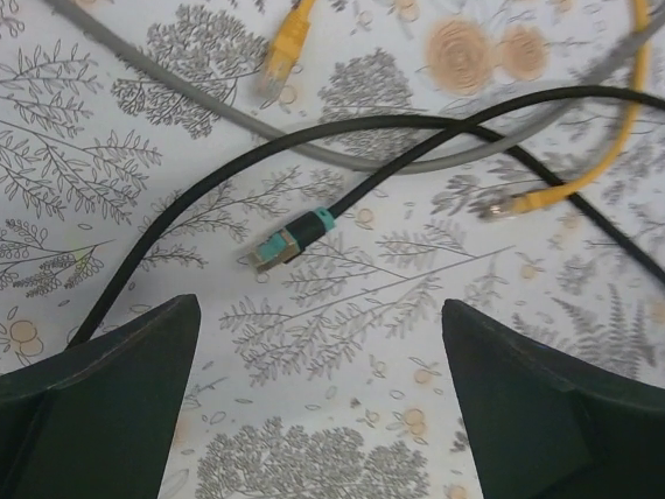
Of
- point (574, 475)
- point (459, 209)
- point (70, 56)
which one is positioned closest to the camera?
point (574, 475)

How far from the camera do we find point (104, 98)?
0.202m

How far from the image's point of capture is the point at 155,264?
214 mm

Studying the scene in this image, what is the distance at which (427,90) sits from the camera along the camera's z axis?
0.802 feet

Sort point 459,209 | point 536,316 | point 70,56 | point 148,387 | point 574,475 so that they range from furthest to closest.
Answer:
point 536,316
point 459,209
point 70,56
point 148,387
point 574,475

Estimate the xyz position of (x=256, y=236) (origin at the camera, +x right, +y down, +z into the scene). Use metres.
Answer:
(-0.038, -0.007, 0.226)

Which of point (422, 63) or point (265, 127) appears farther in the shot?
point (422, 63)

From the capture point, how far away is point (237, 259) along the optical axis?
224 millimetres

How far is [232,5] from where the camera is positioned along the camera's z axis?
8.43 inches

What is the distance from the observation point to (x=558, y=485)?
3.01 inches

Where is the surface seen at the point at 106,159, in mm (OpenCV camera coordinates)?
(-102, -41, 205)

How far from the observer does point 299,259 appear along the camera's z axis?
23.3cm

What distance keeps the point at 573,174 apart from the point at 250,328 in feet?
0.685

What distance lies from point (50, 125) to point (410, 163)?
171 millimetres

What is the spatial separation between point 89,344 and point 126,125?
138mm

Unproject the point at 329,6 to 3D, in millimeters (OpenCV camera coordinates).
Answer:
(-1, -120, 227)

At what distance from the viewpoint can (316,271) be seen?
23.6 centimetres

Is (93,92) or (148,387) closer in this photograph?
(148,387)

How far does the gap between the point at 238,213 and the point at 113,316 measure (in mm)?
76

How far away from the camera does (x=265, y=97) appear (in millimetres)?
216

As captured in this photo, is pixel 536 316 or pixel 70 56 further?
pixel 536 316

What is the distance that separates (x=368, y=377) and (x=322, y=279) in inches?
2.39

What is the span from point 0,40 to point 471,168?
0.232m
